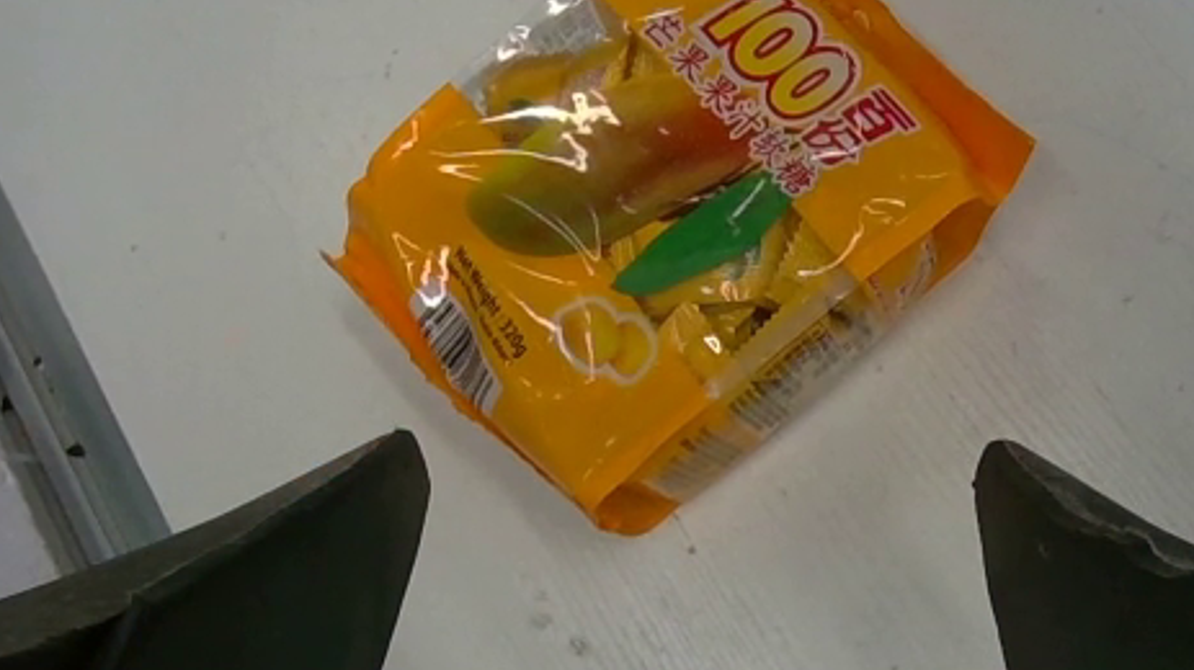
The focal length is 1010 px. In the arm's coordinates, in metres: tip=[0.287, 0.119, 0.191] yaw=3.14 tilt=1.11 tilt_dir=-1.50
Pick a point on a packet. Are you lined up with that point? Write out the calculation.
Packet: at (669, 207)
Where the gripper would land if lowered vertically: (805, 523)
Offset right in the image ≈ -0.032 m
Offset up in the image ≈ 0.085 m
Image right, in the arm's axes = (cos(yaw), sin(yaw)) = (cos(3.14), sin(3.14)) = (-1.000, 0.002)
Image up, in the arm's axes = (-sin(yaw), cos(yaw)) = (-0.002, -1.000)
Move = offset right × image right + offset up × image up = -0.032 × (-1.000, 0.002) + 0.085 × (-0.002, -1.000) = (0.032, -0.085) m
Goal = tip + move = (0.287, 0.119) + (0.032, -0.085) = (0.319, 0.034) m
Distance to move = √(0.032² + (-0.085)²) = 0.091 m
Lined up (within 0.02 m)? 0.091 ≥ 0.02, so no
